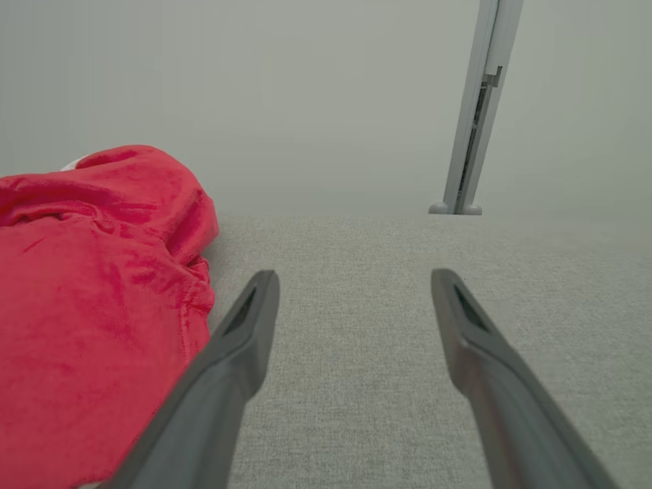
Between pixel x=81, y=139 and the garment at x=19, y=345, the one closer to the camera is the garment at x=19, y=345.
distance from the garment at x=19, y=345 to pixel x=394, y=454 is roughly 190 millimeters
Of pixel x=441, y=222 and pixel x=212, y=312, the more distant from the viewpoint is pixel x=441, y=222.
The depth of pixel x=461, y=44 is 647 millimeters.
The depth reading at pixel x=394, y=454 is 188 millimeters.
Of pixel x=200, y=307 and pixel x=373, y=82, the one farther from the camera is pixel x=373, y=82.
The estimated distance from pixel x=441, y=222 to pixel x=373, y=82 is 383 millimeters.
